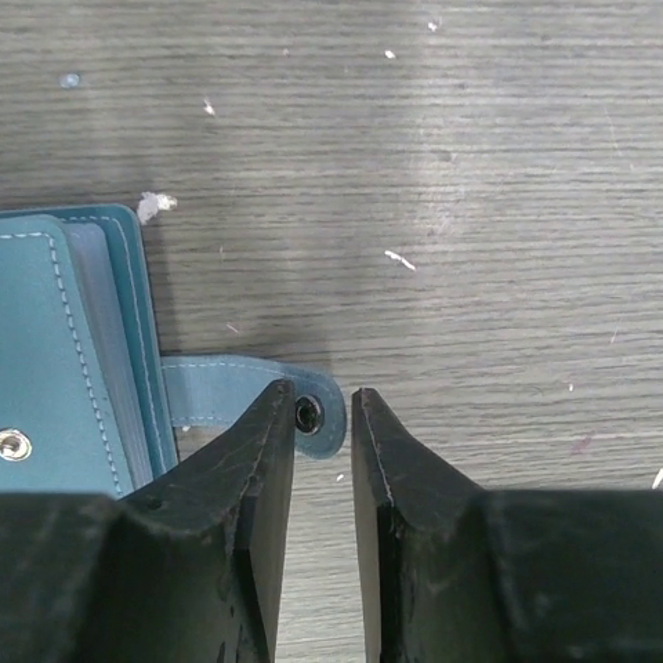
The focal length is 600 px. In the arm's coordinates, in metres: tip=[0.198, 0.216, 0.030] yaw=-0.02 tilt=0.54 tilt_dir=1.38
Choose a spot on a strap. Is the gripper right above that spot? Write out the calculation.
Strap: at (221, 386)
Going straight down, the gripper lands at: (315, 370)
Gap right in the image: about -0.026 m
Gap up in the image: about -0.003 m
Image right, in the arm's axes = (cos(yaw), sin(yaw)) = (cos(-0.02), sin(-0.02)) = (1.000, -0.020)
Image up, in the arm's axes = (-sin(yaw), cos(yaw)) = (0.020, 1.000)
Move = gap right * image right + gap up * image up = -0.026 * (1.000, -0.020) + (-0.003) * (0.020, 1.000) = (-0.026, -0.002) m
Goal = tip + move = (0.198, 0.216) + (-0.026, -0.002) = (0.172, 0.214) m
Length of the move = sqrt((-0.026)^2 + (-0.002)^2) = 0.026 m
Lined up (within 0.02 m)? 0.026 >= 0.02, so no
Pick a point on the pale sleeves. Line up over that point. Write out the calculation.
Pale sleeves: at (102, 332)
Going straight down, the gripper lands at: (315, 370)
Gap right in the image: about -0.050 m
Gap up in the image: about 0.021 m
Image right, in the arm's axes = (cos(yaw), sin(yaw)) = (cos(-0.02), sin(-0.02)) = (1.000, -0.020)
Image up, in the arm's axes = (-sin(yaw), cos(yaw)) = (0.020, 1.000)
Move = gap right * image right + gap up * image up = -0.050 * (1.000, -0.020) + 0.021 * (0.020, 1.000) = (-0.050, 0.022) m
Goal = tip + move = (0.198, 0.216) + (-0.050, 0.022) = (0.148, 0.238) m
Length of the move = sqrt((-0.050)^2 + 0.022^2) = 0.055 m
Already lined up (within 0.02 m)? 0.055 >= 0.02, so no
